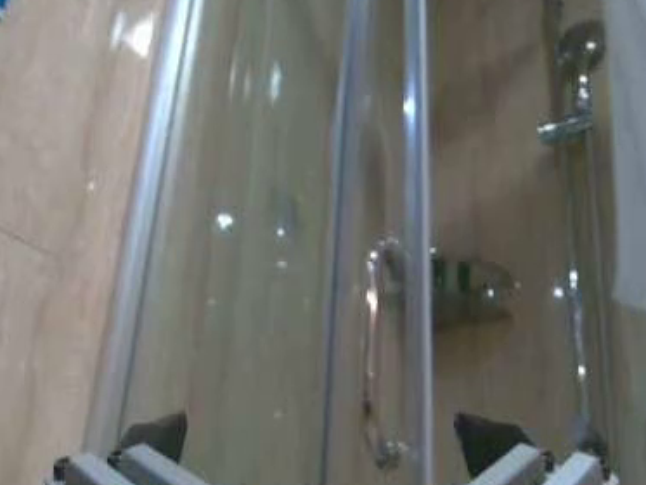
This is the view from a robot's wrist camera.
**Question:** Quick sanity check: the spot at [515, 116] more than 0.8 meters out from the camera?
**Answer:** yes

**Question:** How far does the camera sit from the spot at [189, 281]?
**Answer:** roughly 0.785 meters

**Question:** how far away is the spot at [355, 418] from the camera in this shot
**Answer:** roughly 0.518 meters

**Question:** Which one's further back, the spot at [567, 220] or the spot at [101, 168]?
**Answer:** the spot at [567, 220]

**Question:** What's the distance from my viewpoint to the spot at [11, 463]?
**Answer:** roughly 0.676 meters

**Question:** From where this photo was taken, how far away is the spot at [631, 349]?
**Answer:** roughly 1.126 meters

